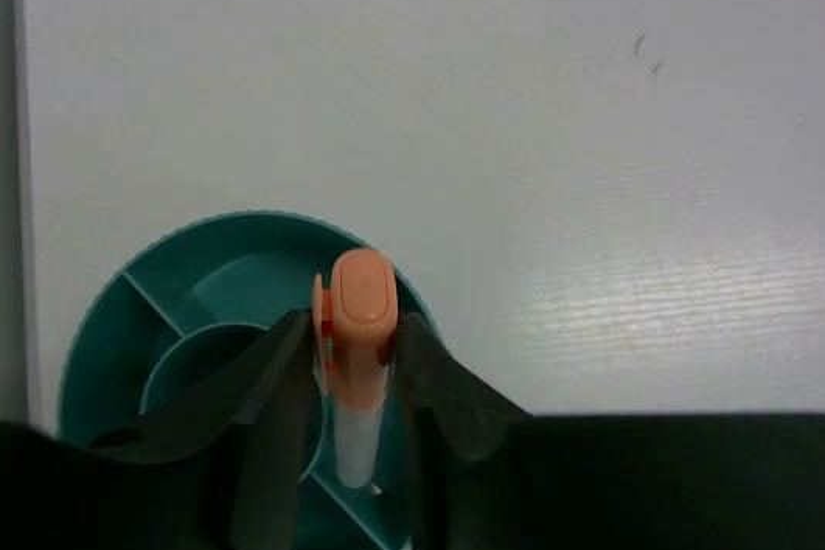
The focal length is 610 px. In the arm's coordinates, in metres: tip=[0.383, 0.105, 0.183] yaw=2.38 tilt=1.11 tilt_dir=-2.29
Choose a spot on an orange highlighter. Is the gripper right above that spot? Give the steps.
Orange highlighter: pixel (356, 313)
Going straight down, the gripper lands at: (349, 326)
Gap right in the image ≈ 0.004 m
Gap up in the image ≈ 0.001 m
Image right, in the arm's axes = (cos(yaw), sin(yaw)) = (cos(2.38), sin(2.38)) = (-0.724, 0.690)
Image up, in the arm's axes = (-sin(yaw), cos(yaw)) = (-0.690, -0.724)
Move = gap right × image right + gap up × image up = 0.004 × (-0.724, 0.690) + 0.001 × (-0.690, -0.724) = (-0.004, 0.002) m
Goal = tip + move = (0.383, 0.105) + (-0.004, 0.002) = (0.379, 0.107) m
Distance to move = √((-0.004)² + 0.002²) = 0.004 m
Lined up (within 0.02 m)? 0.004 < 0.02, so yes
